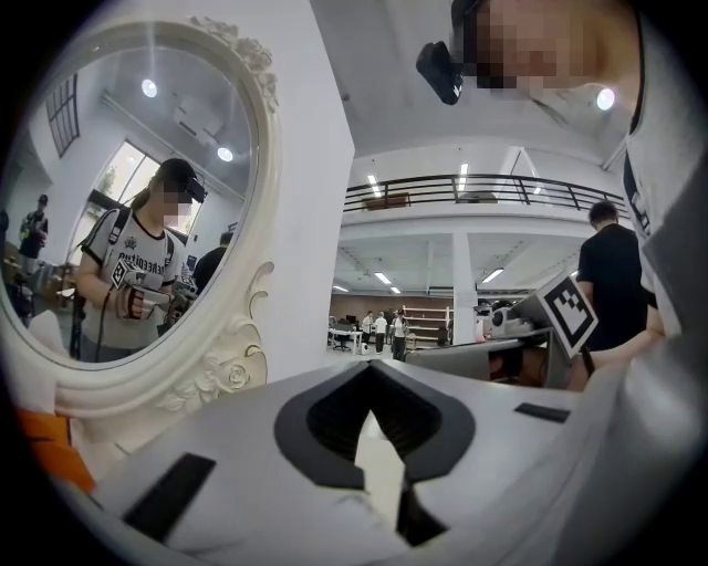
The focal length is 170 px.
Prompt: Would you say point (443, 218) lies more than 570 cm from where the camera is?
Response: No.

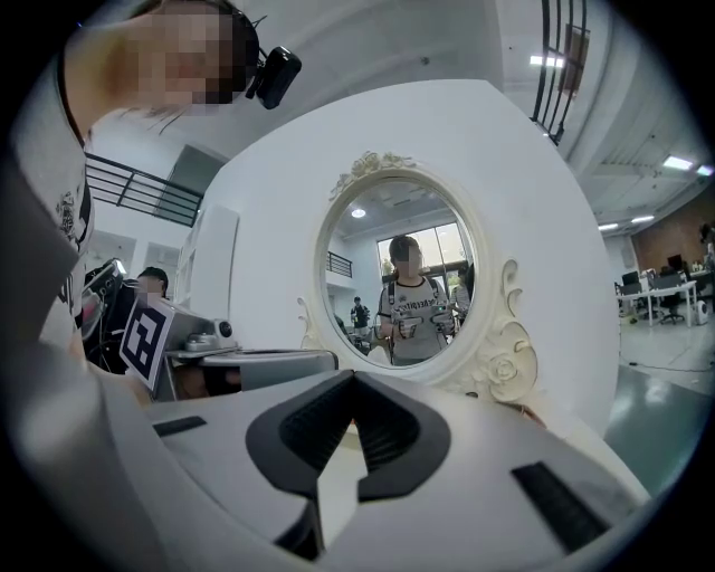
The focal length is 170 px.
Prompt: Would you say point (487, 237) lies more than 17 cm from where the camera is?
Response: Yes.

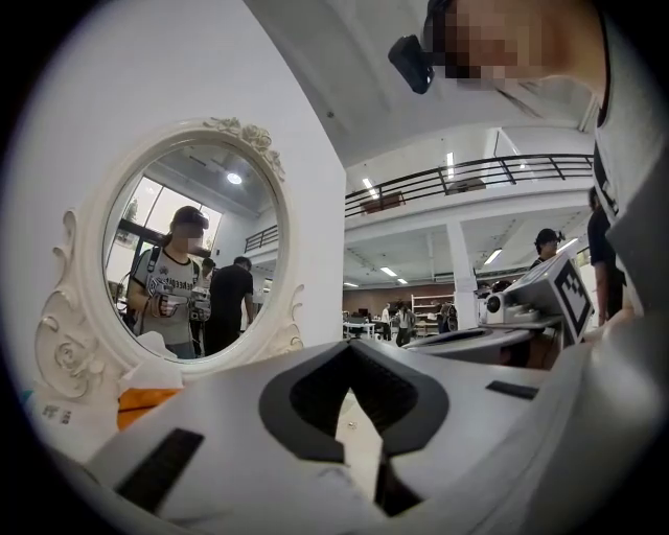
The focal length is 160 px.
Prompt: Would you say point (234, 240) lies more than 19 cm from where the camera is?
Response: Yes.

